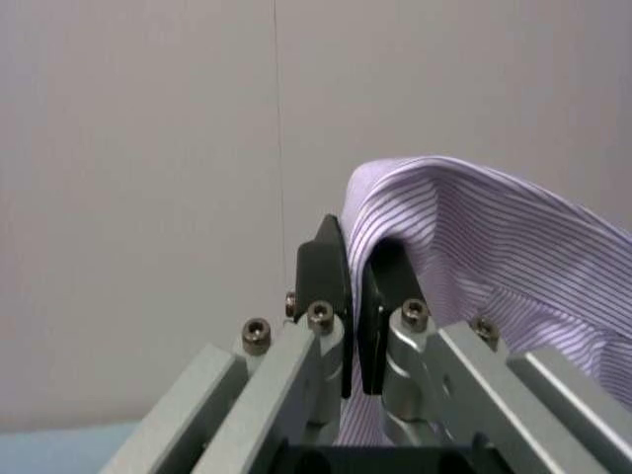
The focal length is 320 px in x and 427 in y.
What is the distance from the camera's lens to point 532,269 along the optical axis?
14.0 cm

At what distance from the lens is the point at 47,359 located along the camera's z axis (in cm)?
47.5

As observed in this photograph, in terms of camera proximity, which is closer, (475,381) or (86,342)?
(475,381)

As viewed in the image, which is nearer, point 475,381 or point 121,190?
point 475,381

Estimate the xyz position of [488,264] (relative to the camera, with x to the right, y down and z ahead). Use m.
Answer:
(0.078, 0.008, 0.142)

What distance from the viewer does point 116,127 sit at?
0.445m

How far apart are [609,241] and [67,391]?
24.92 inches

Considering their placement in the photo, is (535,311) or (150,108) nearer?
(535,311)

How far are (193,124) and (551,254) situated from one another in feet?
1.443

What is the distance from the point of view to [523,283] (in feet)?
0.475

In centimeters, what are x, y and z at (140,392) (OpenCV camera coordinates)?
(-26.9, 17.9, 49.7)

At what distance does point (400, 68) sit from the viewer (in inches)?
18.79

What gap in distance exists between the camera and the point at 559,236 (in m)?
0.131

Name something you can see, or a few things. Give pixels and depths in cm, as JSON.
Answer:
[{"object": "cloth", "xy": [474, 246], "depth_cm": 13.7}]

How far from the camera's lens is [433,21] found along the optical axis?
472mm

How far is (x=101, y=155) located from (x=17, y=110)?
11.0cm

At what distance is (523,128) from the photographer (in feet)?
1.680

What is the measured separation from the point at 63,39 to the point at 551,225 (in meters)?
0.554
